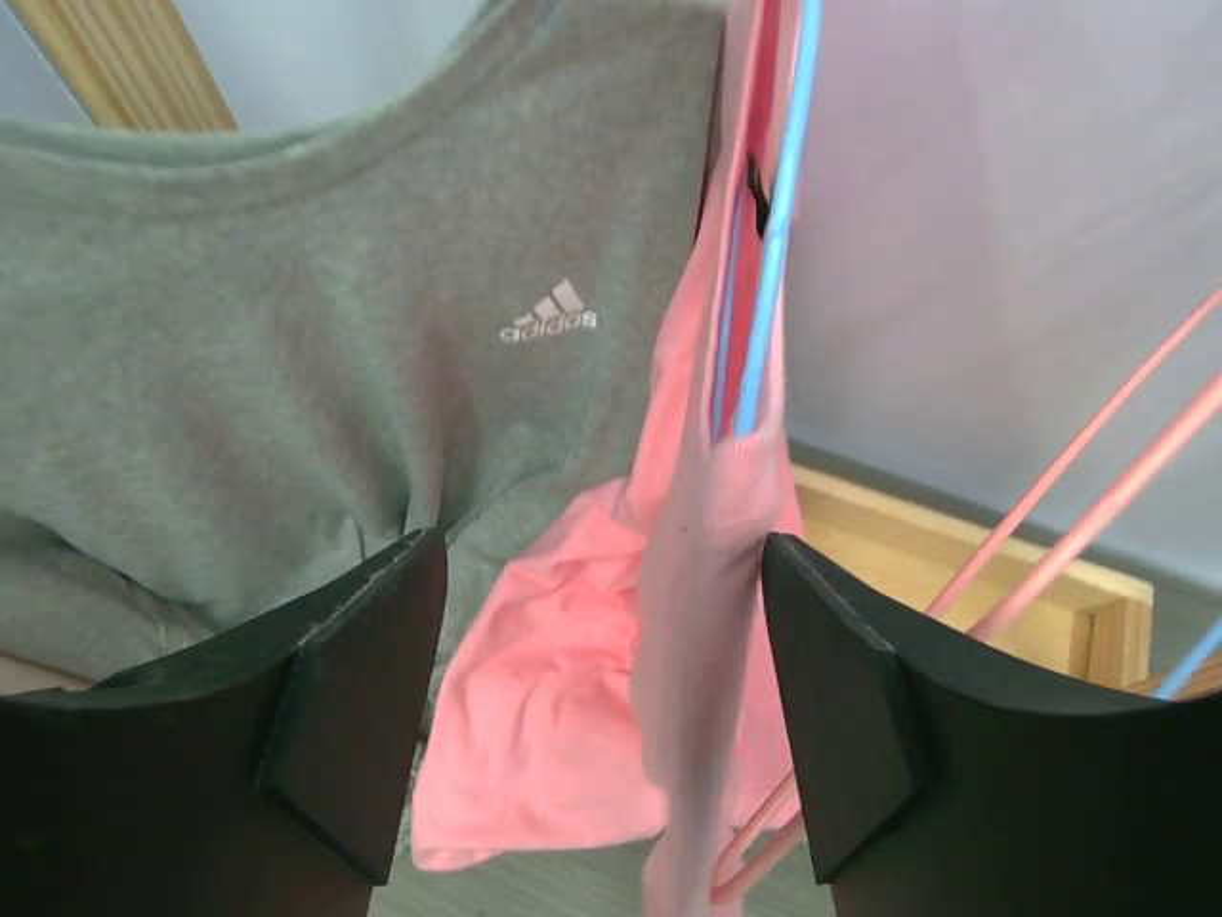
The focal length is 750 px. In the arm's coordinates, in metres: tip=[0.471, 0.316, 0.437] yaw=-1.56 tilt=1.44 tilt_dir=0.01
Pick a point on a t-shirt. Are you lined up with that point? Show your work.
T-shirt: at (294, 348)
Spot straight below the gripper: (624, 809)
Error right in the picture ≈ -0.133 m
Error up in the picture ≈ 0.140 m
Picture right, in the arm's axes = (cos(yaw), sin(yaw)) = (cos(-1.56), sin(-1.56)) = (0.011, -1.000)
Picture up, in the arm's axes = (-sin(yaw), cos(yaw)) = (1.000, 0.011)
Move = error right * picture right + error up * picture up = -0.133 * (0.011, -1.000) + 0.140 * (1.000, 0.011) = (0.139, 0.135) m
Target = tip + move = (0.471, 0.316) + (0.139, 0.135) = (0.610, 0.451) m
Distance to move = sqrt(0.139^2 + 0.135^2) = 0.194 m
Lined up (within 0.02 m)? 0.194 >= 0.02, so no
